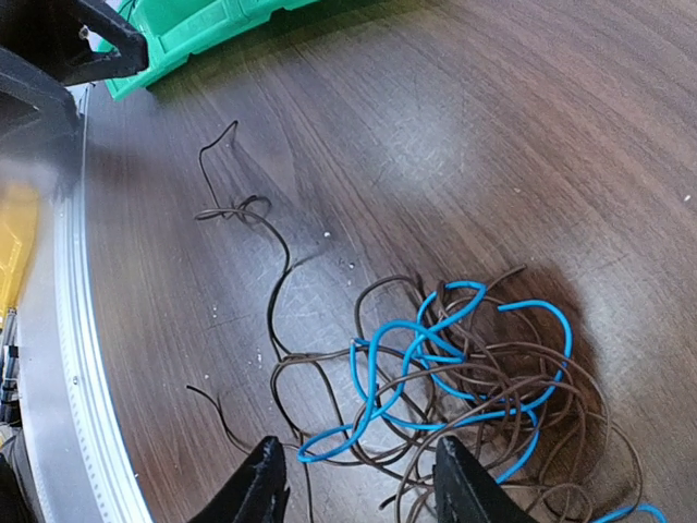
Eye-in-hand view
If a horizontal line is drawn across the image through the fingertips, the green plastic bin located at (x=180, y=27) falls above it.
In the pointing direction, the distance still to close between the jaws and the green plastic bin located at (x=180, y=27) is 23.6 cm.
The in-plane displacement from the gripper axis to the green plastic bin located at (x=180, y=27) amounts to 14.7 cm left and 16.6 cm up.
